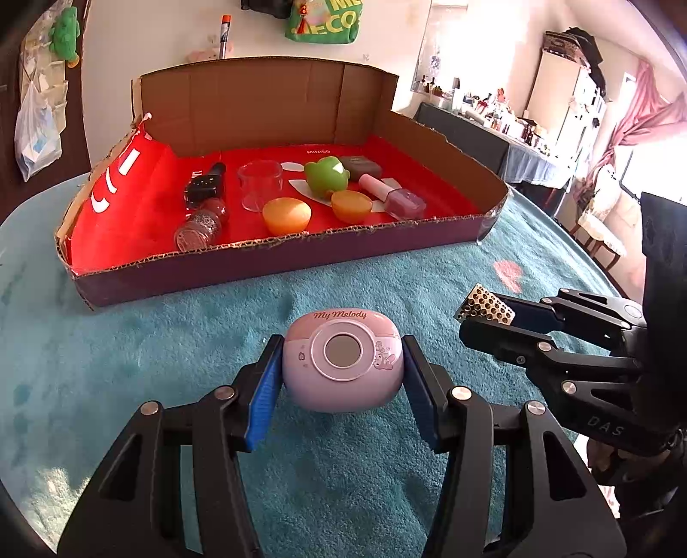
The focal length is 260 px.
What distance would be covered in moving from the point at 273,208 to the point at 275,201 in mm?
10

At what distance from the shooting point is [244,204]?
0.723 feet

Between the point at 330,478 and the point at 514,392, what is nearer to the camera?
the point at 330,478

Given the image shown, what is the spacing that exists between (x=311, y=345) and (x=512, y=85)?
2435 millimetres

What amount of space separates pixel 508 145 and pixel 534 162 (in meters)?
0.357

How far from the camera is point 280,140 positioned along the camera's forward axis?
0.344 metres

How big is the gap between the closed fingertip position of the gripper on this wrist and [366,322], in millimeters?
30

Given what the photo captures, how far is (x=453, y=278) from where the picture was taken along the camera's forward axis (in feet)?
0.673

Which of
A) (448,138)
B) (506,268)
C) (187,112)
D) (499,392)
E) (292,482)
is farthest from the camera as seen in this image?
(448,138)

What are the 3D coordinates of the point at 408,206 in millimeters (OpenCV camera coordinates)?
(62, -63, 235)

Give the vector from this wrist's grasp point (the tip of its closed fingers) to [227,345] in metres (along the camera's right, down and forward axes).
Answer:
(-0.063, 0.005, 0.003)

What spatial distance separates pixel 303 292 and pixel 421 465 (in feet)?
0.412

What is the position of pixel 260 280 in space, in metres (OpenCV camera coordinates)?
(-0.053, 0.005, 0.171)

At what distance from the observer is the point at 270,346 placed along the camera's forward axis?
0.105 metres

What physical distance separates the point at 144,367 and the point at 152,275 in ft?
0.172

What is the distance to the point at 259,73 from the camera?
260mm

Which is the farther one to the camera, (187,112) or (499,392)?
(187,112)

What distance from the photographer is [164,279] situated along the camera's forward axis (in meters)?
0.132

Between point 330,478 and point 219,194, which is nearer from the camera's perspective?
point 330,478

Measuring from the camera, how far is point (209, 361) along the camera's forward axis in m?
0.125

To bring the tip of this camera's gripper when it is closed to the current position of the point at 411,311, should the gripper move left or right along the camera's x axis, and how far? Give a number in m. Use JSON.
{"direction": "right", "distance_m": 0.048}

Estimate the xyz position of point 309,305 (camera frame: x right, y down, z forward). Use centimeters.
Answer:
(-2.0, 2.0, 16.4)

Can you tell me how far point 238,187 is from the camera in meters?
0.248

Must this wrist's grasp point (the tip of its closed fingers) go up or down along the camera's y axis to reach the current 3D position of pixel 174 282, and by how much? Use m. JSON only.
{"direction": "up", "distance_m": 0.030}

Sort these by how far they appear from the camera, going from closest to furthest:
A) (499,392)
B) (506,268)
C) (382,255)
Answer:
(499,392) < (382,255) < (506,268)

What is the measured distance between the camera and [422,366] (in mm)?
91

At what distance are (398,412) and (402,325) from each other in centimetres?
5.8
